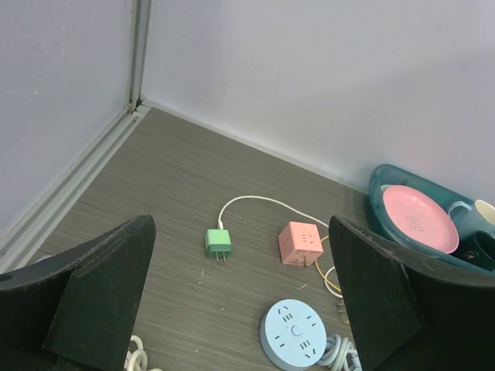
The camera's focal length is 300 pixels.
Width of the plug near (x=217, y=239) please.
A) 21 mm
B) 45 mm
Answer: B
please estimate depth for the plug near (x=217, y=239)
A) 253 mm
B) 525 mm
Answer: B
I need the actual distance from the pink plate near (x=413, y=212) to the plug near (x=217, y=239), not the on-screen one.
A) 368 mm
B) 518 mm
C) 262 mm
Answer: B
